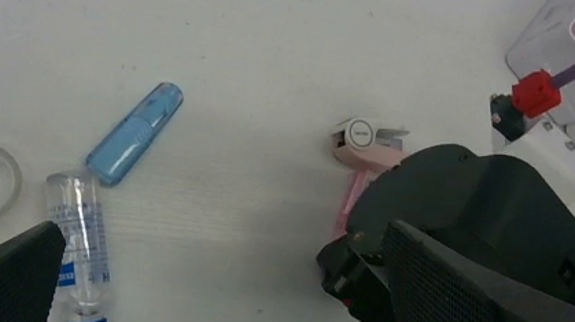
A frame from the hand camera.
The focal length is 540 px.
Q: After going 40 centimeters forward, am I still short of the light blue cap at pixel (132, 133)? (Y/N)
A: N
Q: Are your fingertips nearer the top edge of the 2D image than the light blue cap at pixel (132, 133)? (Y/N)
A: N.
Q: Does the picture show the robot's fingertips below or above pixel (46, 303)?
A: In the picture, the robot's fingertips are above pixel (46, 303).
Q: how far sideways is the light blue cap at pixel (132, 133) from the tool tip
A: 6.6 centimeters left, approximately.
